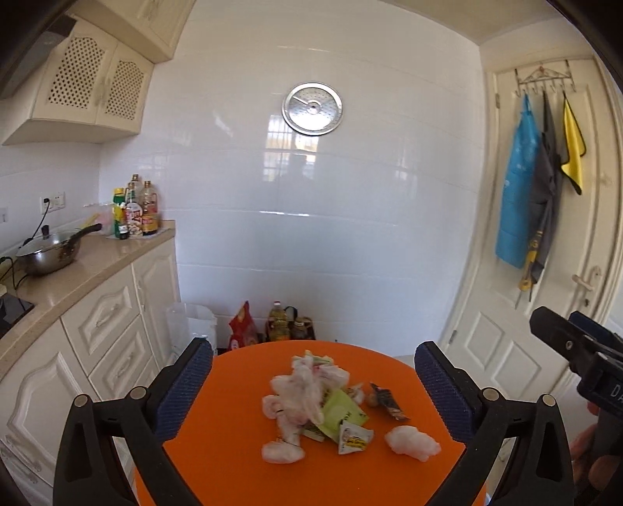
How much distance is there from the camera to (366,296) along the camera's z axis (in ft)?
4.828

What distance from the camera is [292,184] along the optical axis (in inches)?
46.93

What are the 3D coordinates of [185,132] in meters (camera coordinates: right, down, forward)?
(-0.654, -0.697, 1.018)

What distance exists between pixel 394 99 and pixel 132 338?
5.520ft

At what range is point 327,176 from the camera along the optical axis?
3.911 ft

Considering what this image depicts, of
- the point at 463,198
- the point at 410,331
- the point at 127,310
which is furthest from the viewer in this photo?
the point at 410,331

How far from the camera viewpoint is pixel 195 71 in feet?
2.910

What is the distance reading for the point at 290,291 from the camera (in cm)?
140.4

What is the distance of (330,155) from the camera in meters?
1.155

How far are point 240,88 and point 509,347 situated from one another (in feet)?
5.998

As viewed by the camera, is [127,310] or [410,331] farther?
[410,331]

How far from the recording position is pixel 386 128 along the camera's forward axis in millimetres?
1119

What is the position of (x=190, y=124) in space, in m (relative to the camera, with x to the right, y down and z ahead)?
(-0.630, -0.736, 1.006)

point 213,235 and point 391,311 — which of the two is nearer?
point 213,235

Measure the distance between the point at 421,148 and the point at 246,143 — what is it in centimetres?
95.4

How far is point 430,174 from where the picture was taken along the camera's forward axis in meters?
1.231

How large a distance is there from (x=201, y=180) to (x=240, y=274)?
1.846 ft
